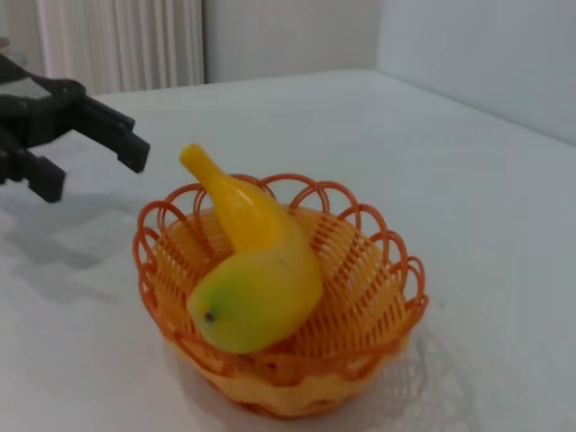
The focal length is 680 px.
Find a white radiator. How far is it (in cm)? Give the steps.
Location: (113, 35)
Edge pixels: (42, 36), (202, 36)
Size in the image = 202 - 42 = 160 px
Real size ~ 39.4 cm
Depth = focal length * real size / size in the image = 680 * 39.4 / 160 = 167.4 cm
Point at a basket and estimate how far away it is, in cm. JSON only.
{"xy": [373, 302], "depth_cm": 30.6}
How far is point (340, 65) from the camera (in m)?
1.121
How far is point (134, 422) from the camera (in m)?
0.271
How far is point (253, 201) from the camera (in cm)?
29.4
